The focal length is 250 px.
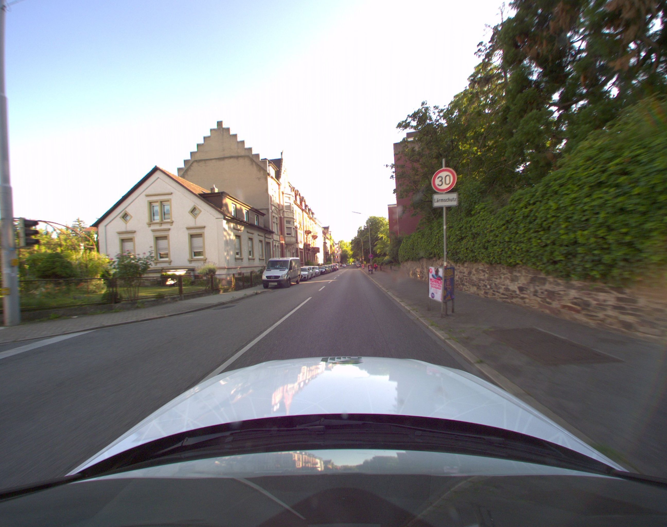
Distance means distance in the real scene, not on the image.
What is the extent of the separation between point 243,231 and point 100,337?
61.6 feet

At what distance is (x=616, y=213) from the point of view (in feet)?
12.8

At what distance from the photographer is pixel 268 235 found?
31069 mm

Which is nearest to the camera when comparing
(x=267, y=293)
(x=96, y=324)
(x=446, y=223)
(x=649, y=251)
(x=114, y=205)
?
(x=649, y=251)

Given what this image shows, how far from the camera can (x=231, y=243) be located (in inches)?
850

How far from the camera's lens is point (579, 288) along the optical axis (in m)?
4.95

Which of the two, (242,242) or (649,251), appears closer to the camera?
(649,251)

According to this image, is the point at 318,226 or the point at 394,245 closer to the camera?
the point at 394,245

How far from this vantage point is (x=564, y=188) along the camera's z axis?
15.7 feet

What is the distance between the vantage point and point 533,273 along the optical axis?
246 inches

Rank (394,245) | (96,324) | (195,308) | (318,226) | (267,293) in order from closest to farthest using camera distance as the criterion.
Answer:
(96,324) < (195,308) < (267,293) < (394,245) < (318,226)

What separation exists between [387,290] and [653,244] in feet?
32.6

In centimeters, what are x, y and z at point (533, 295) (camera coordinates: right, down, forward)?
(491, 83, 627)

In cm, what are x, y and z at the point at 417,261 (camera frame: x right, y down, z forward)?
(573, -6, 1804)

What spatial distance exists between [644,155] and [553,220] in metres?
1.75

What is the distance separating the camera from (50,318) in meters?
7.85

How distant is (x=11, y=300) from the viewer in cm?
711

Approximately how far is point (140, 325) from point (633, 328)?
11.3 metres

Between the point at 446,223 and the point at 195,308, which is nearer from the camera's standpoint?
the point at 195,308

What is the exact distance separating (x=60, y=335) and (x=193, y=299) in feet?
19.8

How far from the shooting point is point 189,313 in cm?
947

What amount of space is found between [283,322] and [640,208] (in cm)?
705

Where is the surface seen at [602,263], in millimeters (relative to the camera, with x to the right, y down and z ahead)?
(4462, 18, 4222)
